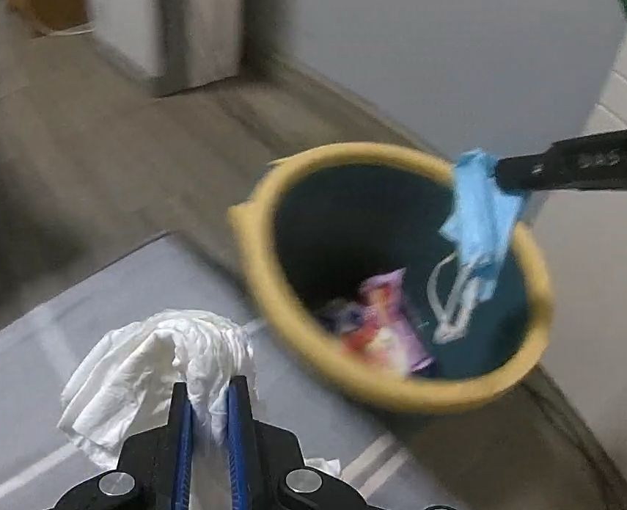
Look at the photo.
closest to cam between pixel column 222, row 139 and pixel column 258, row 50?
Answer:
pixel column 222, row 139
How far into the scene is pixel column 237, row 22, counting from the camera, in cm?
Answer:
93.4
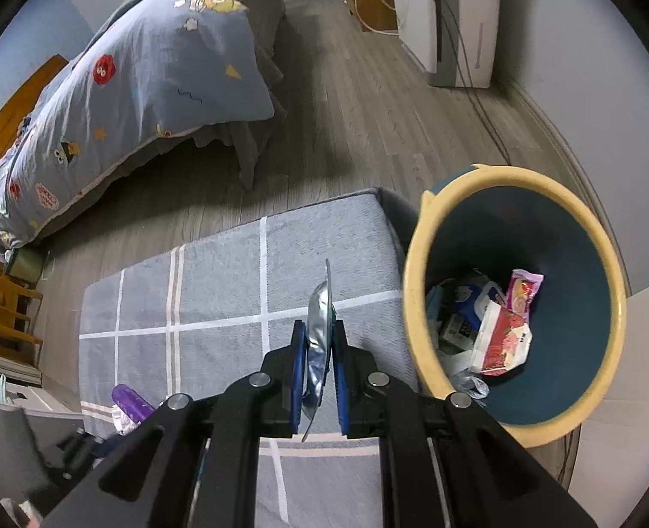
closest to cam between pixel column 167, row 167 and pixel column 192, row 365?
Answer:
pixel column 192, row 365
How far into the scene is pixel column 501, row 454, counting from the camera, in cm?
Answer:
4.5
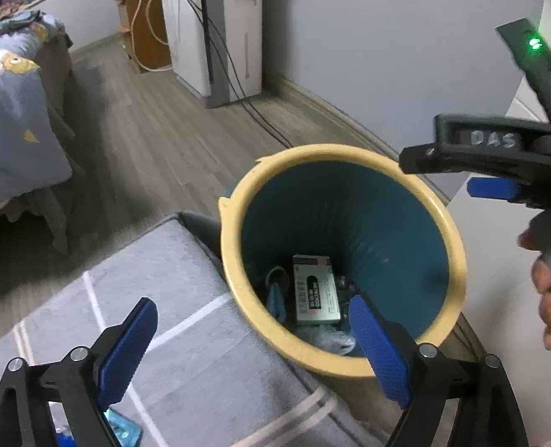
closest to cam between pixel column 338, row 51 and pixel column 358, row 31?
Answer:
pixel column 358, row 31
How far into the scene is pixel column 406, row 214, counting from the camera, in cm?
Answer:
30.9
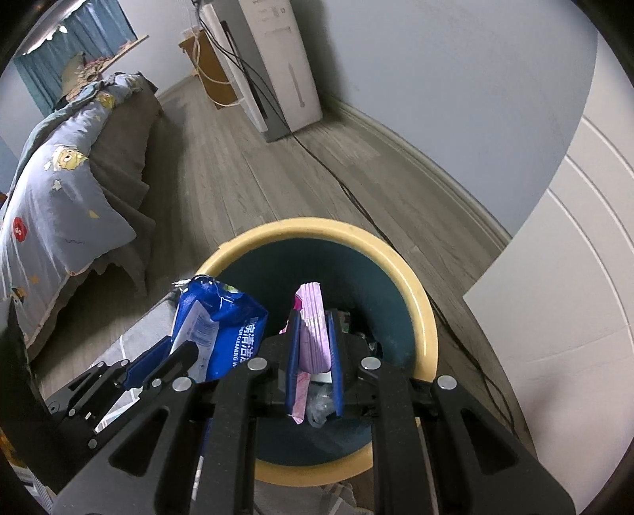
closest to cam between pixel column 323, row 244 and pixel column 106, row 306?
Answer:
pixel column 323, row 244
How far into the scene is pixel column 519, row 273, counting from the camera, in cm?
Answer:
23.0
